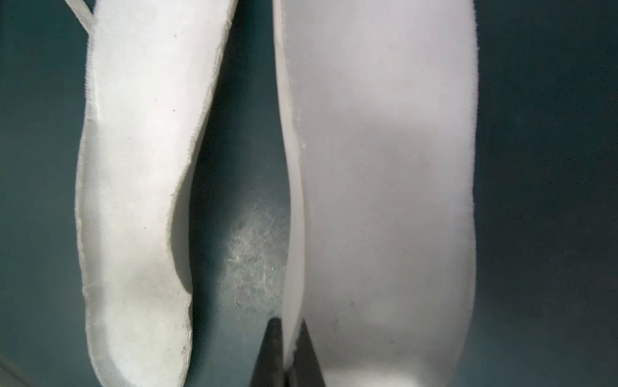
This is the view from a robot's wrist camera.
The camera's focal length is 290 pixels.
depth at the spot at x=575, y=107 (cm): 13
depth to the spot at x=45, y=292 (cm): 19
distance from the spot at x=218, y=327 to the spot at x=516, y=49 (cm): 19
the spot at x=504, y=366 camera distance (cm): 14
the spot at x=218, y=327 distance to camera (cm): 16
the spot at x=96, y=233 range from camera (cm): 15
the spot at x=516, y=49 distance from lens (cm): 13
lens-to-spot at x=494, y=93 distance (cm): 13
